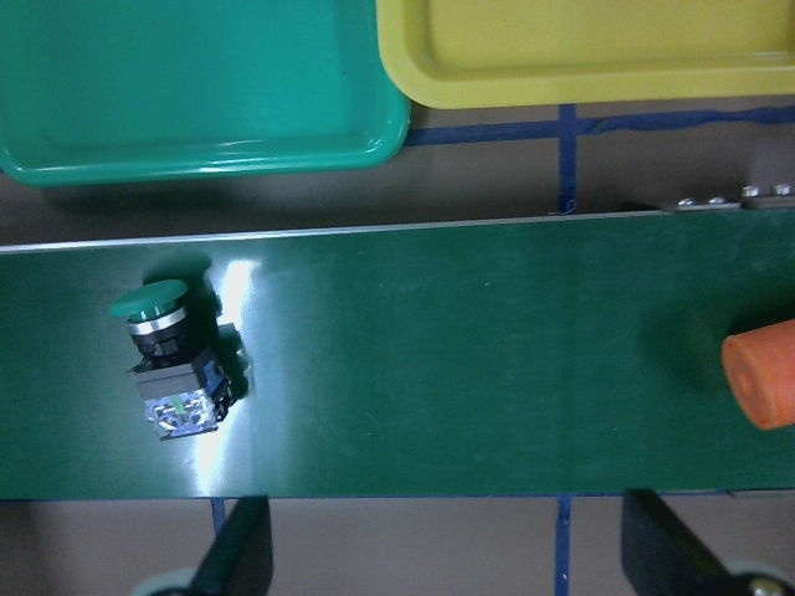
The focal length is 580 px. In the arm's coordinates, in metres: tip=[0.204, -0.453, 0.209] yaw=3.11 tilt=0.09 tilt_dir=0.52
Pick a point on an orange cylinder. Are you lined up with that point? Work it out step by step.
Orange cylinder: at (760, 354)
Where the gripper would land: (444, 363)
Error right in the image ≈ 0.136 m
Error up in the image ≈ 0.015 m
Image right, in the arm's axes = (cos(yaw), sin(yaw)) = (cos(3.11), sin(3.11)) = (-1.000, 0.032)
Image up, in the arm's axes = (-sin(yaw), cos(yaw)) = (-0.032, -1.000)
Move = error right × image right + error up × image up = 0.136 × (-1.000, 0.032) + 0.015 × (-0.032, -1.000) = (-0.136, -0.011) m
Goal = tip + move = (0.204, -0.453) + (-0.136, -0.011) = (0.068, -0.464) m
Distance to move = √((-0.136)² + (-0.011)²) = 0.136 m
Lined up (within 0.02 m)? 0.136 ≥ 0.02, so no
